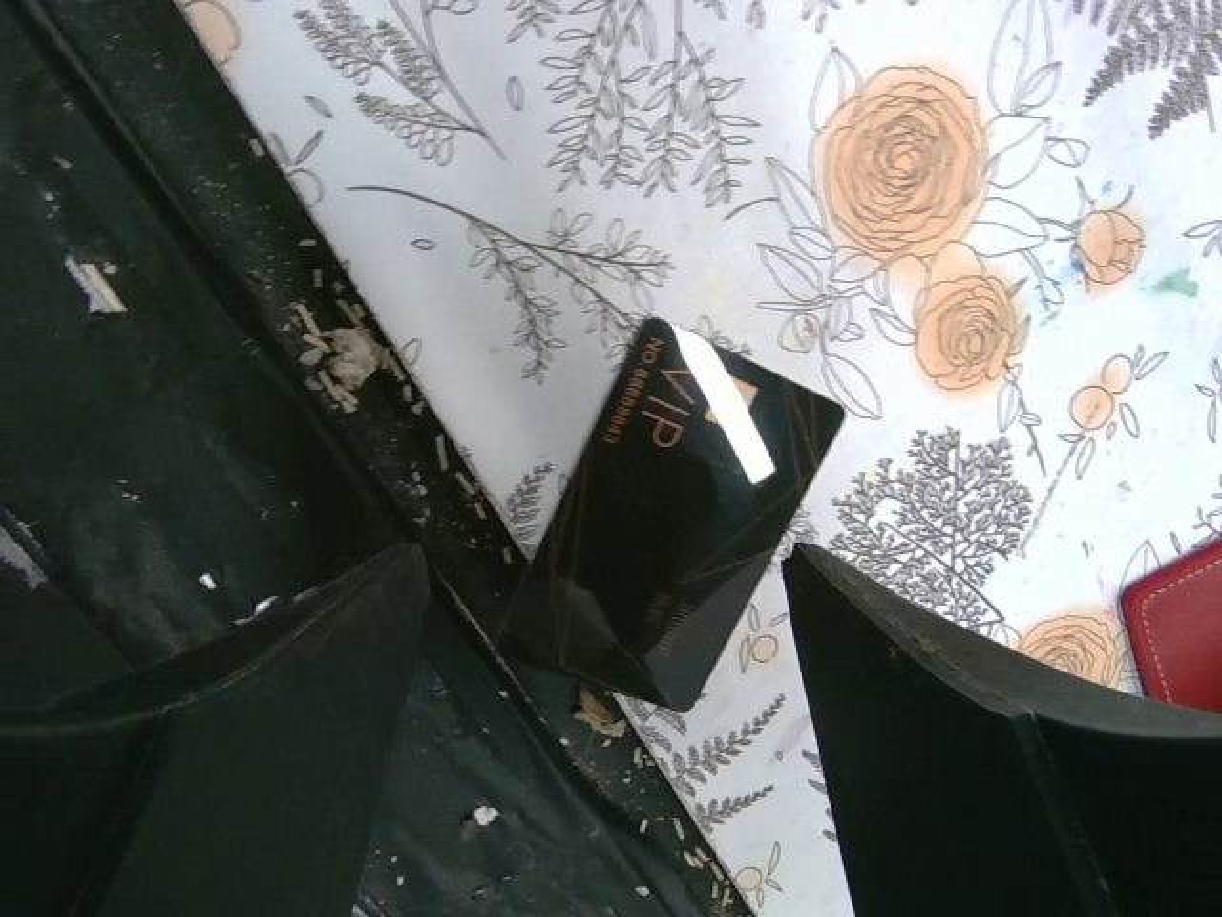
i need the depth for the black credit card
Answer in metres. Just the number.
=> 0.173
